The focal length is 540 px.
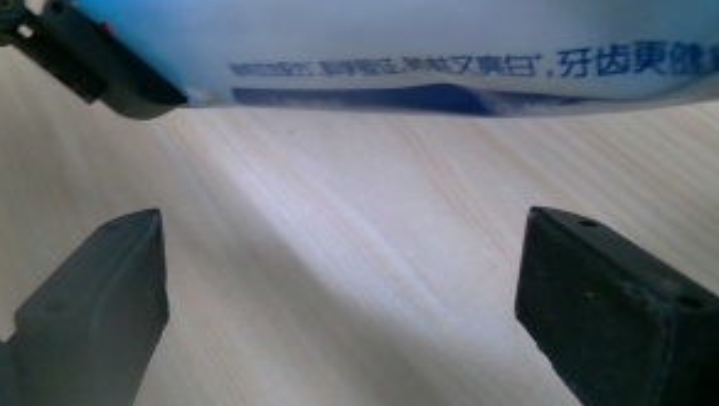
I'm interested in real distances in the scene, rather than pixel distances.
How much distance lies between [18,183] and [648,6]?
0.819 ft

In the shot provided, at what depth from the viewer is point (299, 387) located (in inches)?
6.72

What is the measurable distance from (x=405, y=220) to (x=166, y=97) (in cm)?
9.9

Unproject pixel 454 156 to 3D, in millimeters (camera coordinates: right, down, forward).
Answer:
(35, -18, 211)

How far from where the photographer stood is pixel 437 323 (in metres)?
0.178

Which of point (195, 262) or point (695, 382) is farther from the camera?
point (195, 262)

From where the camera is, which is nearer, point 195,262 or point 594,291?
point 594,291

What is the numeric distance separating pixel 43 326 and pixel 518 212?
0.165 metres

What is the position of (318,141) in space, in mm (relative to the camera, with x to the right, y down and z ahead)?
(-17, -25, 222)

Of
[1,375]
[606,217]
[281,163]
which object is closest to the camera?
[1,375]

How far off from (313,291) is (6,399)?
137mm

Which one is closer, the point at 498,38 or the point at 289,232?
the point at 498,38

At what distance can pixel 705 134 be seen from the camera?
0.207 m

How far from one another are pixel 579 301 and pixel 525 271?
0.70 inches

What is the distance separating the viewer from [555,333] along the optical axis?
9.6cm

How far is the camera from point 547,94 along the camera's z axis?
8.7cm

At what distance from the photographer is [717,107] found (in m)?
0.213

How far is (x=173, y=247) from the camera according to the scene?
20.3 centimetres

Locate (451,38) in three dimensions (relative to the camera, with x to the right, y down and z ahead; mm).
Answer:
(14, -26, 86)

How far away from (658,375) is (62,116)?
263mm

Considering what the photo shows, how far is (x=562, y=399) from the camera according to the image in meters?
0.164

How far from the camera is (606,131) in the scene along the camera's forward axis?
8.32 inches

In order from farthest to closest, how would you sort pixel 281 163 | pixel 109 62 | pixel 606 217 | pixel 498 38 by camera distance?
pixel 281 163
pixel 606 217
pixel 109 62
pixel 498 38
